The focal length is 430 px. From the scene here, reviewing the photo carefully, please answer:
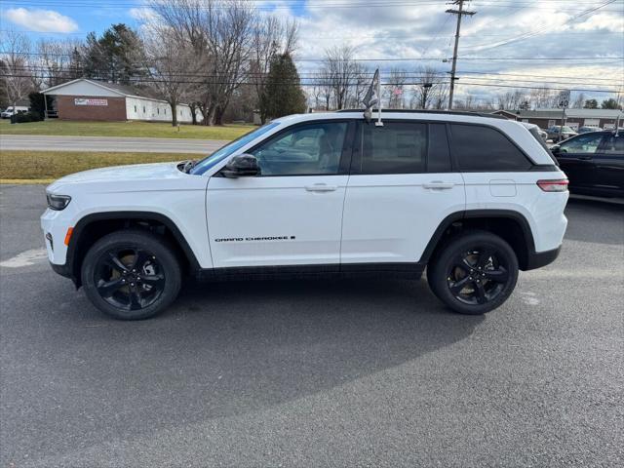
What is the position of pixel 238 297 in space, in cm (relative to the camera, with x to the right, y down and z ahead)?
(-76, 66, 443)

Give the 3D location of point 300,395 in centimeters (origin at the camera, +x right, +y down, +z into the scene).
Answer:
(-7, 108, 287)

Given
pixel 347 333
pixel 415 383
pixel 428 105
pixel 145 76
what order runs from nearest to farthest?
pixel 415 383, pixel 347 333, pixel 145 76, pixel 428 105

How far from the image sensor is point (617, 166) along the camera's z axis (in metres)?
8.82

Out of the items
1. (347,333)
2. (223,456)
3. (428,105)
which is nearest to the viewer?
(223,456)

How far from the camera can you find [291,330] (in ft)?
12.3

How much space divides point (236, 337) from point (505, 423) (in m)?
2.09

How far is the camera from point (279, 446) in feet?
7.89

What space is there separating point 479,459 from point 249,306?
2484mm

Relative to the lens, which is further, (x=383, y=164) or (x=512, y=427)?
(x=383, y=164)

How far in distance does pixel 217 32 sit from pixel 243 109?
51.1 feet

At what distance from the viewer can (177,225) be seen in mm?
3660

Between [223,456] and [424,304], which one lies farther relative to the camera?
[424,304]

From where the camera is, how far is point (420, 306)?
4.32 m

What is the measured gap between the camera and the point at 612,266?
5.72 m

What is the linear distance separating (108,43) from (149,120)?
71.2 ft

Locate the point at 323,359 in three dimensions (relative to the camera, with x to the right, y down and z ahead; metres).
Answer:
(0.09, 0.96, 3.31)

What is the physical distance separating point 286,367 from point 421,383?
3.21ft

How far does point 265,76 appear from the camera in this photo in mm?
61562

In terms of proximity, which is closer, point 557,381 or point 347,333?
point 557,381

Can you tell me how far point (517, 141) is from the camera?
399 cm

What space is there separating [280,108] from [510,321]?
5889 centimetres

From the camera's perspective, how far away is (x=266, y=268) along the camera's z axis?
3855 millimetres
